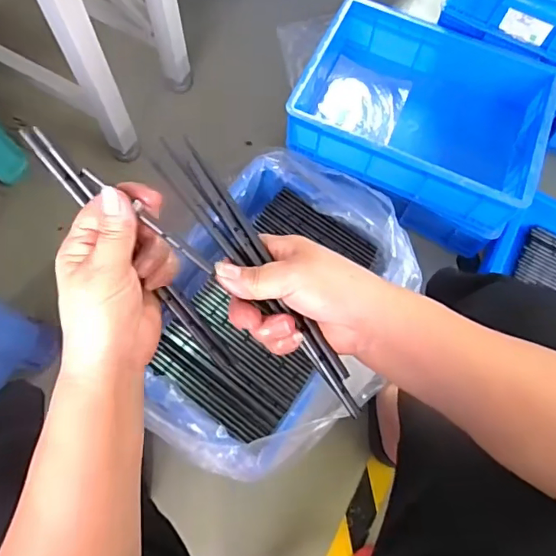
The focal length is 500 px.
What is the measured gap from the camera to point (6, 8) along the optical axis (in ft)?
4.079

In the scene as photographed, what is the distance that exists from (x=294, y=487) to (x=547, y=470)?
541 millimetres

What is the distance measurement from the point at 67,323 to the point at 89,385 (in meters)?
0.042

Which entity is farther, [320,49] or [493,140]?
[493,140]

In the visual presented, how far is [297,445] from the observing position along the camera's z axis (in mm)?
728

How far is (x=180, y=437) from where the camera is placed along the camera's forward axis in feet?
2.399

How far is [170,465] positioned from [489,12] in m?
0.957

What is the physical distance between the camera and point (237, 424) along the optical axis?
2.522 feet

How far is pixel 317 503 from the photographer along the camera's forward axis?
820 millimetres

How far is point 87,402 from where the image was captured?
1.070ft

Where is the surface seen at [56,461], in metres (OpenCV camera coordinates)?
(-0.132, 0.108, 0.322)

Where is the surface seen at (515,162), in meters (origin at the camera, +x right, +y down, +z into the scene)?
(0.442, -0.216, 0.906)

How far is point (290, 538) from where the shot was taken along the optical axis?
0.808m

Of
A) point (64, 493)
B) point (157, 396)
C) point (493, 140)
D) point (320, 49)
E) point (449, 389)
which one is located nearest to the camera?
point (64, 493)

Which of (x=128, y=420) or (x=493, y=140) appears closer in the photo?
(x=128, y=420)

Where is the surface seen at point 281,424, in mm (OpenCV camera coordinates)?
(6, 205, 750)

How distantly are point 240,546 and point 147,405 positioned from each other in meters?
0.255

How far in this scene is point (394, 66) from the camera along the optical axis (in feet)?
3.135

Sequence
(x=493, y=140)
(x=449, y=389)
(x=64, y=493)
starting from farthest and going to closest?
1. (x=493, y=140)
2. (x=449, y=389)
3. (x=64, y=493)

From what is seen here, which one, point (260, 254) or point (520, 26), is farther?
point (520, 26)

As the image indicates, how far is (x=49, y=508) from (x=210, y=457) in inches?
16.41

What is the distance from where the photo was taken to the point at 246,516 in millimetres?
814

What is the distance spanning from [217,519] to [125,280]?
59.0 cm
